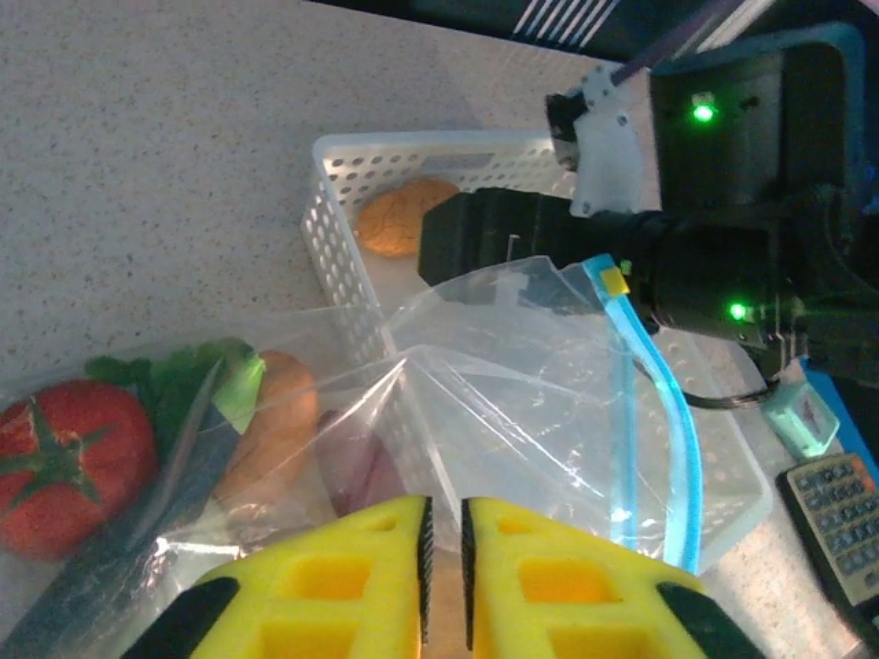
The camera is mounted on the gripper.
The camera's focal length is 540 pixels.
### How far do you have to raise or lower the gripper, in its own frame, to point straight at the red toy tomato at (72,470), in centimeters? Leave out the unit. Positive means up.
-9.2

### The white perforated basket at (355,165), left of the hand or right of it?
left

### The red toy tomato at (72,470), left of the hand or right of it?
left

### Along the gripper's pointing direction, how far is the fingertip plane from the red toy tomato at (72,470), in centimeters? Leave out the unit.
11.2

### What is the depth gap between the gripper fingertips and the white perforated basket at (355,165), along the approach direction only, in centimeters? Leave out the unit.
30.5

